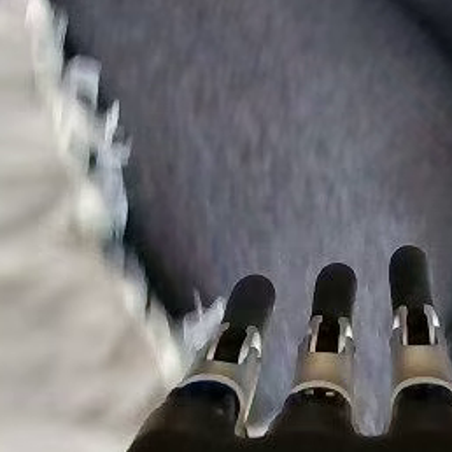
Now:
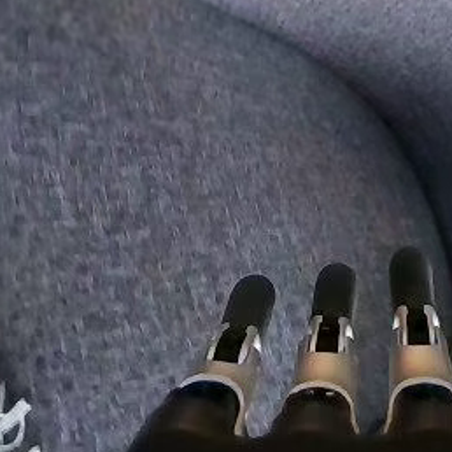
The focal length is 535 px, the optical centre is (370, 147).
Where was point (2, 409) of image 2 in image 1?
[201, 307]
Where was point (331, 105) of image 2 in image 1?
[376, 15]
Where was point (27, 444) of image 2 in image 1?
hidden
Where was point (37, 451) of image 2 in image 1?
hidden
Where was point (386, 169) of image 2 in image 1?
[433, 69]
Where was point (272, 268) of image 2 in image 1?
[370, 174]
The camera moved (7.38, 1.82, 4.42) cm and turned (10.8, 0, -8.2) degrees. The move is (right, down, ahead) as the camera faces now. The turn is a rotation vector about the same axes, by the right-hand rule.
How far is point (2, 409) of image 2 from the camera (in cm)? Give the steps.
Match in image 1: (201, 307)
Lens distortion: small
Without the rotation = (201, 307) rotated by (-10.8, 0, 8.2) degrees = (158, 396)
Shift in x = 158 - 2 = 156 px
Pixels from centre = 158 - 370 = -212 px
Depth = (focal length * move right - pixels from centre * move ahead) / shift = (535 * 7.38 - (-212) * 4.42) / 156 = (3948.3 - (-937.04)) / 156 = 4885.34 / 156 = 31.3 cm
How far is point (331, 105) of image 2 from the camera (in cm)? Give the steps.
Match in image 1: (376, 15)
Lens distortion: small
Without the rotation = (376, 15) rotated by (-10.8, 0, 8.2) degrees = (387, 120)
Shift in x = 387 - 331 = 56 px
Pixels from centre = 387 - 370 = 17 px
Depth = (focal length * move right - pixels from centre * move ahead) / shift = (535 * 7.38 - 17 * 4.42) / 56 = (3948.3 - 75.14) / 56 = 3873.16 / 56 = 69.2 cm
